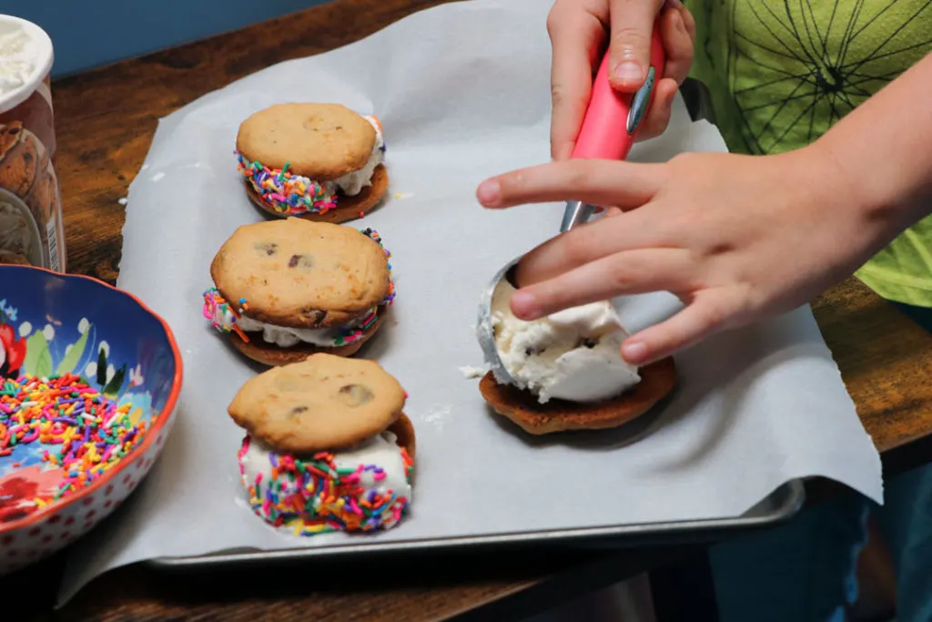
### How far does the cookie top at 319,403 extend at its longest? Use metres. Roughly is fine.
0.07 metres end to end.

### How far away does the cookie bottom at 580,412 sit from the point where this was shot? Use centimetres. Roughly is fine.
Close to 65 centimetres.

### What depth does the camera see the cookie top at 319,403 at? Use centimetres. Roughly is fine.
Estimated at 62 centimetres.

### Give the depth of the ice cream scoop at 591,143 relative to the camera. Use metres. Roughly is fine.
About 0.69 metres.

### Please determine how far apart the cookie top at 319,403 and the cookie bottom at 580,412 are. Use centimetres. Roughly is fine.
Estimated: 11 centimetres.

